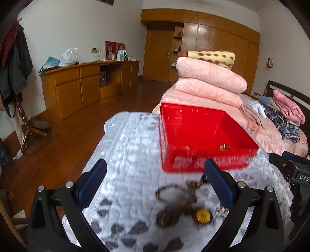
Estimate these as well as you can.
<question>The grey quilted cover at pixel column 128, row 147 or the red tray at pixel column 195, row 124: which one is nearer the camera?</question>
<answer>grey quilted cover</answer>
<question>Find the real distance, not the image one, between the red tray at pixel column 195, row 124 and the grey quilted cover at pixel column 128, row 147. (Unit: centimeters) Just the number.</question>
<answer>26.2</answer>
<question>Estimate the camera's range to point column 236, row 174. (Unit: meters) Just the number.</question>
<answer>0.230</answer>
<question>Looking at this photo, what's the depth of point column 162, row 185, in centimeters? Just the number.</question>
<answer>20.4</answer>
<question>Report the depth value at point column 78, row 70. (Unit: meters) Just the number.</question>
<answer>1.123</answer>
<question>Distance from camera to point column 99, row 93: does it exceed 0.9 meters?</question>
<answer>Yes.</answer>
